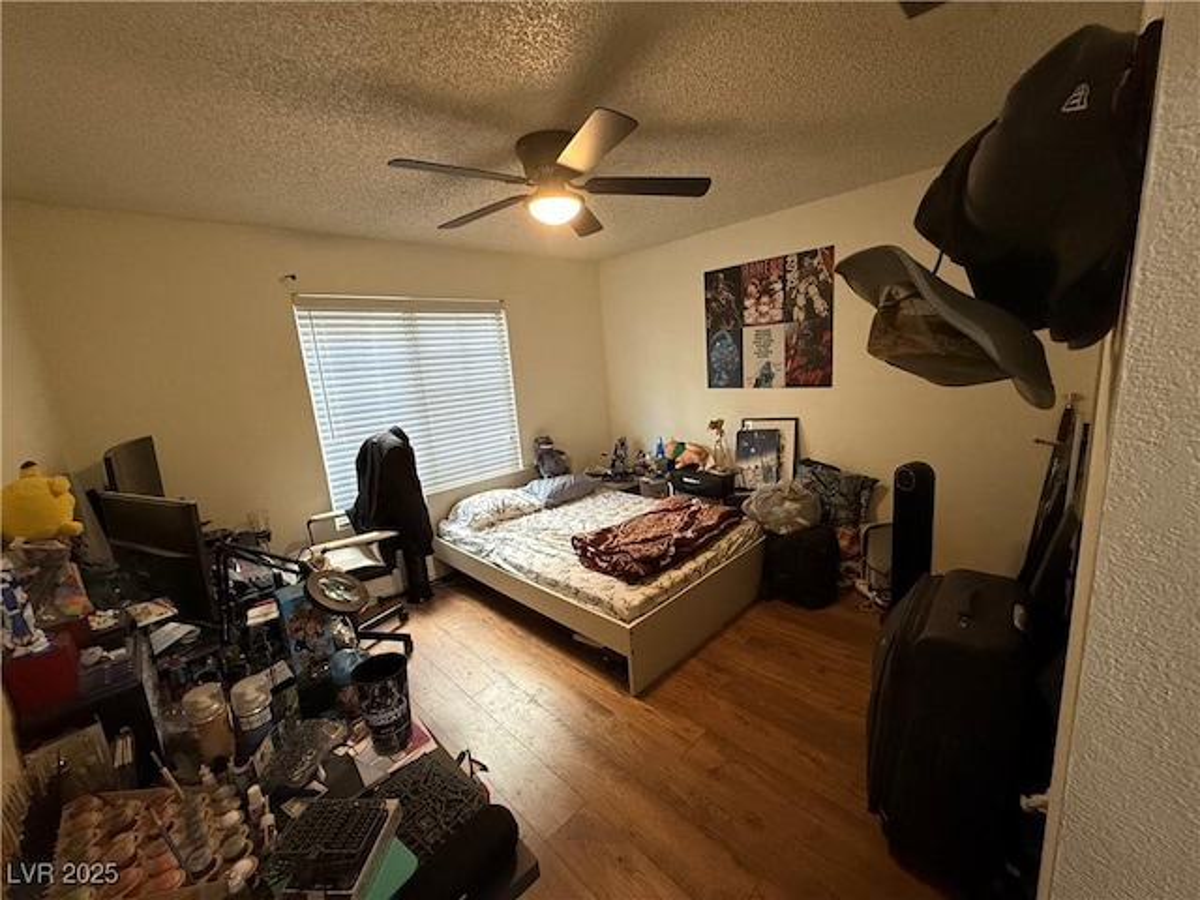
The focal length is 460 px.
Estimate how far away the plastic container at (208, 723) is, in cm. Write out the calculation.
Opposite edges: (206, 683), (226, 760)
Real size ≈ 16.9 cm
Size in the image = √((226 - 206)² + (760 - 683)²) = 80 px
Distance from the camera = focal length × real size / size in the image = 460 × 16.9 / 80 = 97.2 cm
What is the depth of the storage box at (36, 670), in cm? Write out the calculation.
Opposite edges: (3, 684), (78, 652)
Real size ≈ 16.1 cm
Size in the image = √((78 - 3)² + (684 - 652)²) = 82 px
Distance from the camera = focal length × real size / size in the image = 460 × 16.1 / 82 = 90.3 cm
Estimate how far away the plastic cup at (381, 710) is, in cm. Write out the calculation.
Opposite edges: (379, 653), (388, 756)
Real size ≈ 22.6 cm
Size in the image = √((388 - 379)² + (756 - 653)²) = 103 px
Distance from the camera = focal length × real size / size in the image = 460 × 22.6 / 103 = 100.9 cm
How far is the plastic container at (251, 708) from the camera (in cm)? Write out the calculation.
Opposite edges: (246, 677), (255, 750)
Real size ≈ 15.9 cm
Size in the image = √((255 - 246)² + (750 - 677)²) = 74 px
Distance from the camera = focal length × real size / size in the image = 460 × 15.9 / 74 = 98.8 cm
